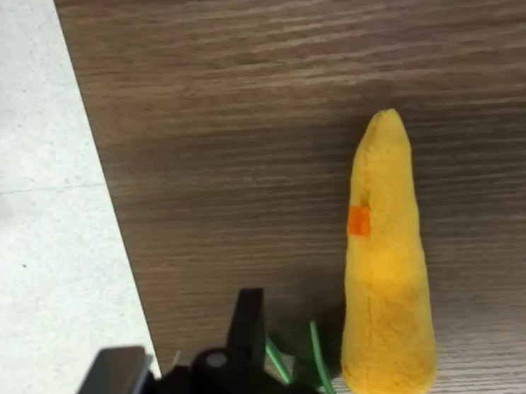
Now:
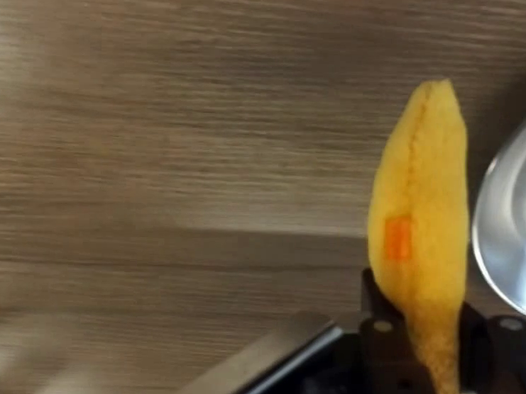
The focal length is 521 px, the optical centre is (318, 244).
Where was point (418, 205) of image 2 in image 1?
moved
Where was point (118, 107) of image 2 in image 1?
hidden
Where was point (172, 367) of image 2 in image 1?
out of view
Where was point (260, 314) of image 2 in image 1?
out of view
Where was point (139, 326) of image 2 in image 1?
out of view
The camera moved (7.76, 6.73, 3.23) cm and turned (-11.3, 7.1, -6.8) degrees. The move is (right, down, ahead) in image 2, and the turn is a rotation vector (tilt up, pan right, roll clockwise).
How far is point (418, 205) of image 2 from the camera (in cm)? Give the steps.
Same point in image 1: it moved, so can't triangulate
Estimated depth ≈ 12.7 cm
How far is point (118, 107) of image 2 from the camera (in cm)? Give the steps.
Same point in image 1: hidden, so can't triangulate
Estimated depth ≈ 22.4 cm
